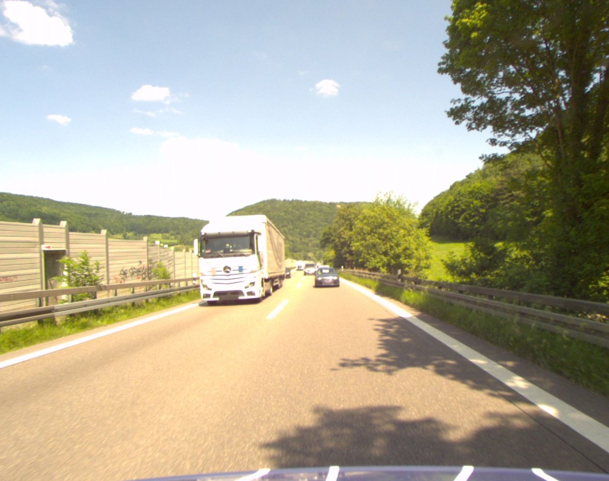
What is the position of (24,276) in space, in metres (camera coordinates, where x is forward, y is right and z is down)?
(12.77, -8.44, 1.13)

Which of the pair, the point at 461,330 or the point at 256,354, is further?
the point at 461,330

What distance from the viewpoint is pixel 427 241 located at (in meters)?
55.0

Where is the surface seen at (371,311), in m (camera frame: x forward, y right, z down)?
(12.63, 2.27, 2.34)

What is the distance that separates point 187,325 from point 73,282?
5904mm

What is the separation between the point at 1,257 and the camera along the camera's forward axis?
1202 centimetres

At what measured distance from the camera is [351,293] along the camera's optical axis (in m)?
20.2

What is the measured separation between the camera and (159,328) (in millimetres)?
11490

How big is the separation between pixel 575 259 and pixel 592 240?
0.81 m

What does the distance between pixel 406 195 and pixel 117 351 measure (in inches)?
2008

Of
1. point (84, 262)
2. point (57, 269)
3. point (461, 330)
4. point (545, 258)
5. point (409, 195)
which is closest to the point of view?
point (461, 330)

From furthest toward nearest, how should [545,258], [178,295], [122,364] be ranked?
[178,295], [545,258], [122,364]

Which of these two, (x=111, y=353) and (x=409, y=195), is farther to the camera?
(x=409, y=195)

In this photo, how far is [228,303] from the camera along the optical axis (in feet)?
62.4

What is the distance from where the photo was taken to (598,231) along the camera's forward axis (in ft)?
39.8

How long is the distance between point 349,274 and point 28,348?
32389 millimetres

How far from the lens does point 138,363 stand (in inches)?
292

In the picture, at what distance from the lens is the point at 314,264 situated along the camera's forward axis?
6412cm

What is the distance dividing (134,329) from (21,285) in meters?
3.84

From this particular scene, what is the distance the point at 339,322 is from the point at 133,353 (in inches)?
199

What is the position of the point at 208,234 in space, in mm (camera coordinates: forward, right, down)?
(17176, -3949, -212)

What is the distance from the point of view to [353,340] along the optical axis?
27.6 ft

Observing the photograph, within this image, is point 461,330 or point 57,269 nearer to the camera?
point 461,330
